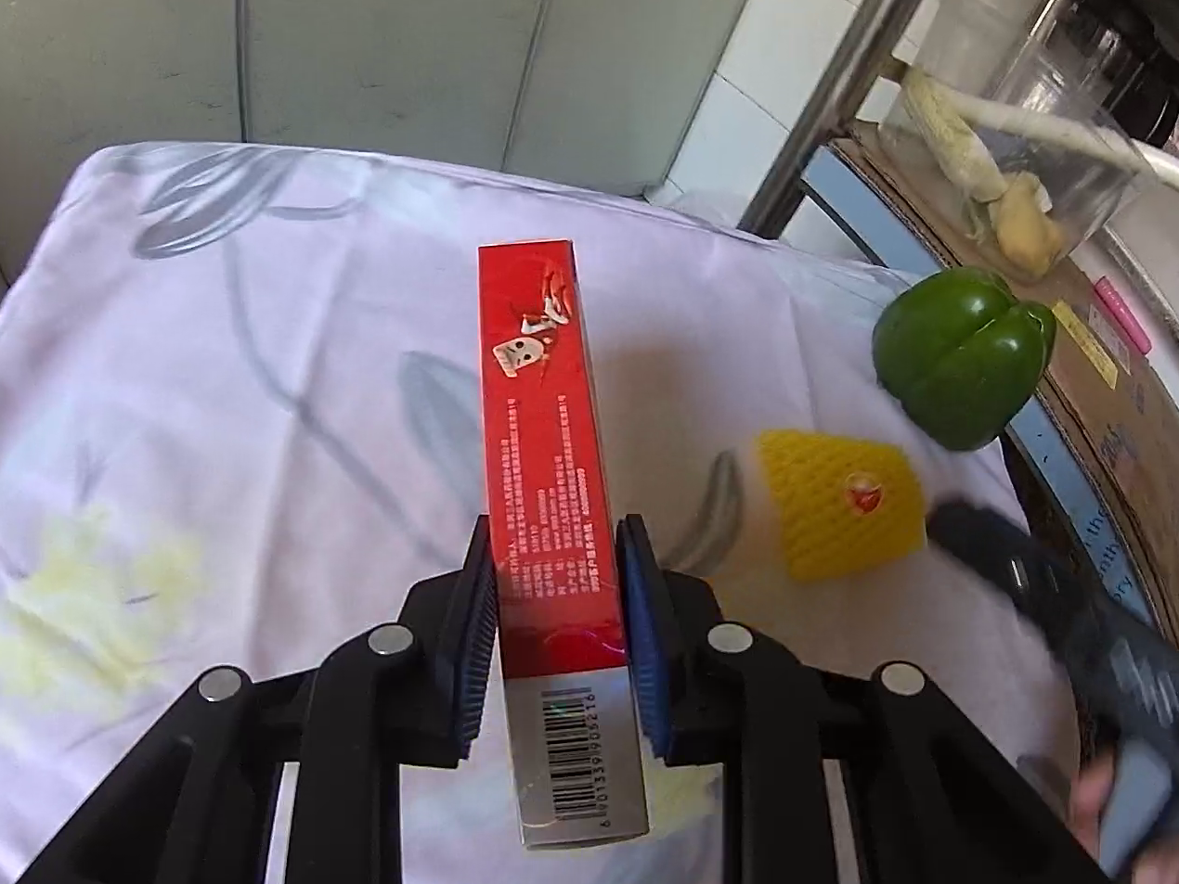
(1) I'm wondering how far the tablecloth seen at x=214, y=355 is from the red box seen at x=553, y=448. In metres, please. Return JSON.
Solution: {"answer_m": 0.141}
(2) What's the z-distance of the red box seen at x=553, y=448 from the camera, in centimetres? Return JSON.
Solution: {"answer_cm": 11.4}
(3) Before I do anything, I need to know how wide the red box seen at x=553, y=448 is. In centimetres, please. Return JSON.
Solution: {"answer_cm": 2.3}
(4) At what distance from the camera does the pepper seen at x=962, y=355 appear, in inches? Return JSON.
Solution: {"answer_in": 8.5}
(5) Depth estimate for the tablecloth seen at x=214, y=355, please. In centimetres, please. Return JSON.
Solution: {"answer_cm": 17.8}
